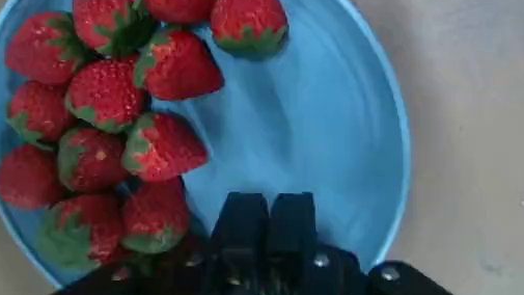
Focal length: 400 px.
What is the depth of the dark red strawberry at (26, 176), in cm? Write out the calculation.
Physical size ~ 2.9 cm
Endpoints: (18, 148), (35, 208)
Apparent size = sqrt((35 - 18)**2 + (208 - 148)**2) = 62 px
Depth = focal length * physical size / apparent size = 400 * 2.9 / 62 = 18.7 cm
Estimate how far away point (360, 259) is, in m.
0.178
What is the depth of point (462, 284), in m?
0.198
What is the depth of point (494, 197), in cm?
18.7
